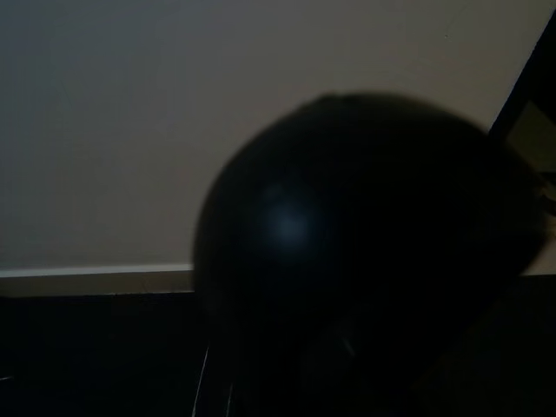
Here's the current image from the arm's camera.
Between the surface at (138, 20) and the surface at (11, 107), the greater distance from the camera belongs to the surface at (11, 107).
The estimated depth of the surface at (286, 45) from the camera is 18.6 inches.
From the lens, the surface at (9, 268) is about 31.8 inches away.
Of the surface at (253, 50) and the surface at (90, 277), the one in front from the camera's view is the surface at (253, 50).
The distance between the camera and the surface at (142, 266) comes out to 31.8 inches.
The actual distance between the surface at (253, 50) and the surface at (142, 266) is close to 22.0 inches.
